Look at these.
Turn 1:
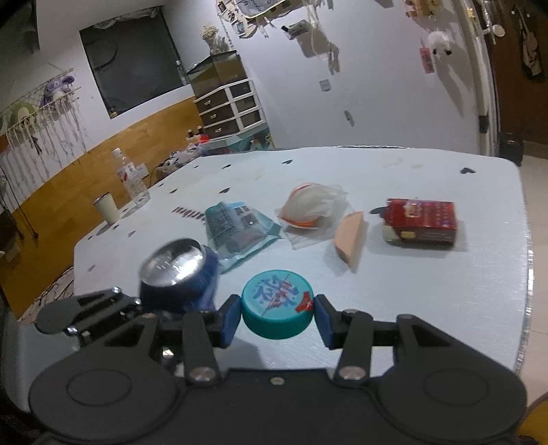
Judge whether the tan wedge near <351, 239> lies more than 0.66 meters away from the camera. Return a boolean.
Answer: False
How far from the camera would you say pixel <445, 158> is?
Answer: 0.39 meters.
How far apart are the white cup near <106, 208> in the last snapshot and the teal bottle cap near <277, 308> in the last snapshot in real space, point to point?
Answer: 0.89 meters.
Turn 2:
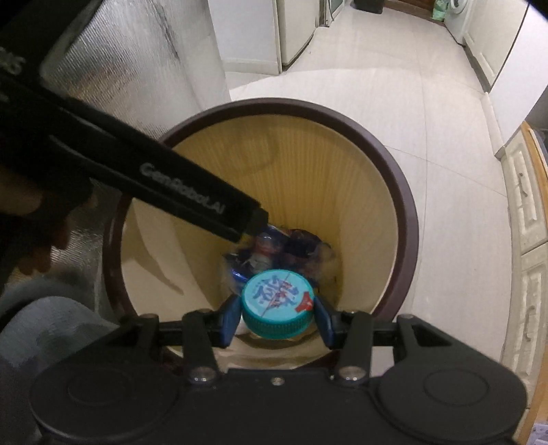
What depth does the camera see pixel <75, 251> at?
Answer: 0.27 meters.
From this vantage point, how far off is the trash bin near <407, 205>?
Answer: 0.18 meters.
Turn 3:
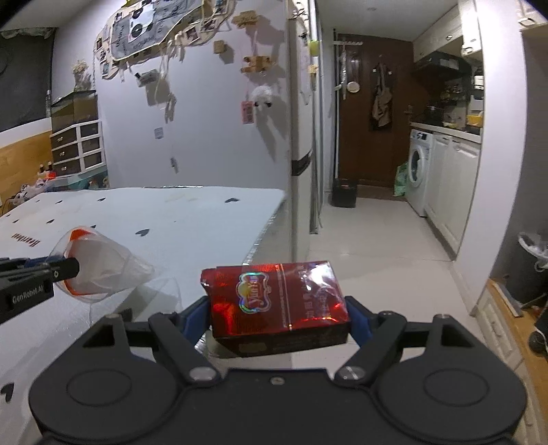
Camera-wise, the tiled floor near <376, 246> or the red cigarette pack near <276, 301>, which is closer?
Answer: The red cigarette pack.
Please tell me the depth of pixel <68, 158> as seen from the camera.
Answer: 1.05 meters.
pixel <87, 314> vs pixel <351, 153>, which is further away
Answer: Pixel <351, 153>.
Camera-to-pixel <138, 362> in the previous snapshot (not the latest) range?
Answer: 0.05 meters.
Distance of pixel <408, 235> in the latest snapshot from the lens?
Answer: 1.96 meters.
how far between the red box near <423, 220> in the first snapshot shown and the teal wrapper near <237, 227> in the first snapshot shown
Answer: 0.24 meters.
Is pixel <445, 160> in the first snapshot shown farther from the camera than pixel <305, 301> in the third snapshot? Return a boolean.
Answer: True
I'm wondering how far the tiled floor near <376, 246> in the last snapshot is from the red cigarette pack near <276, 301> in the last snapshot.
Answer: 1.83 meters.
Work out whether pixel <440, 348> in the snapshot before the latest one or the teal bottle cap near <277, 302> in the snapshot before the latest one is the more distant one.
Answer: The teal bottle cap near <277, 302> in the snapshot before the latest one.
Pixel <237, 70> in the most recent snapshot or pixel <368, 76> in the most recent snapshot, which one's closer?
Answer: Pixel <237, 70> in the most recent snapshot.
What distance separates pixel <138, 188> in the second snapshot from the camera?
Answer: 0.09 meters.
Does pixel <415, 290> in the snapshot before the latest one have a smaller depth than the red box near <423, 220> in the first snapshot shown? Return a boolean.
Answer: False
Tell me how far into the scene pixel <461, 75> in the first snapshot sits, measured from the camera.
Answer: 0.60 meters.
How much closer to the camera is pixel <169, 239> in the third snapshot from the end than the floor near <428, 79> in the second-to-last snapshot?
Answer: 0.50 meters.
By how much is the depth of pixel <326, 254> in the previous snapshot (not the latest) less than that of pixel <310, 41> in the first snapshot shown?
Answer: 0.54 meters.
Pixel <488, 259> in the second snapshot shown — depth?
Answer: 0.65 meters.
